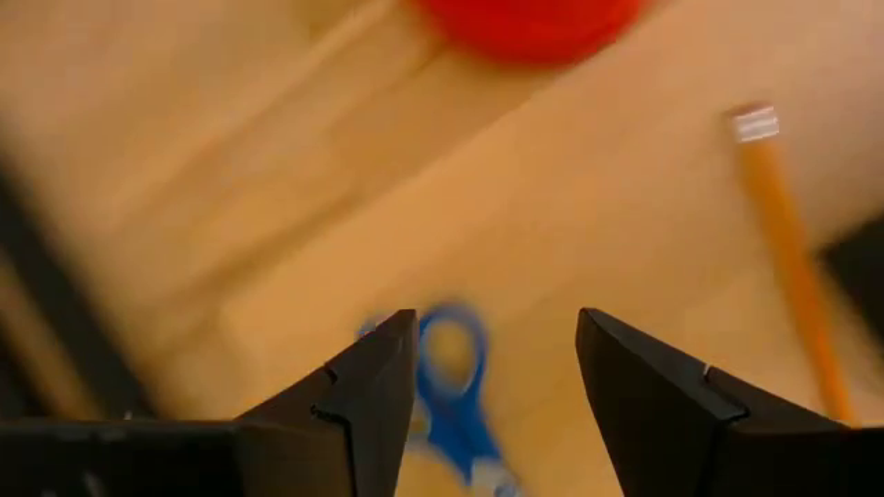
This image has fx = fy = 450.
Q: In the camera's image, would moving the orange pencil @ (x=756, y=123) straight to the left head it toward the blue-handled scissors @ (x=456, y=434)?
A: Yes
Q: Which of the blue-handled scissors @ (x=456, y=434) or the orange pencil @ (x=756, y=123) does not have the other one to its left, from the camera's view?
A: The blue-handled scissors
